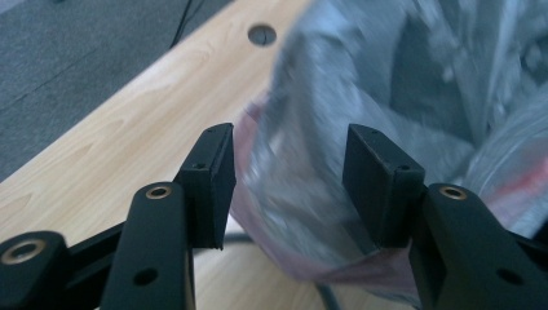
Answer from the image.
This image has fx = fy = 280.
which one is more distant point (13, 101) or point (126, 211)
Point (13, 101).
Looking at this photo, what's the depth of point (110, 103)? No need to be exact.
Approx. 407 millimeters.
Quick sanity check: point (158, 57) more than 790 millimeters out from the camera? (yes/no)
Yes.
Now determine: point (17, 292) or point (94, 252), which is farther from the camera?
Point (94, 252).
Find the depth of point (163, 41). No need to be exact.
Approx. 1201 millimeters.
Find the real distance, not the image one, between point (110, 103) and point (163, 41). No need to be exact.
Approx. 925 millimeters.
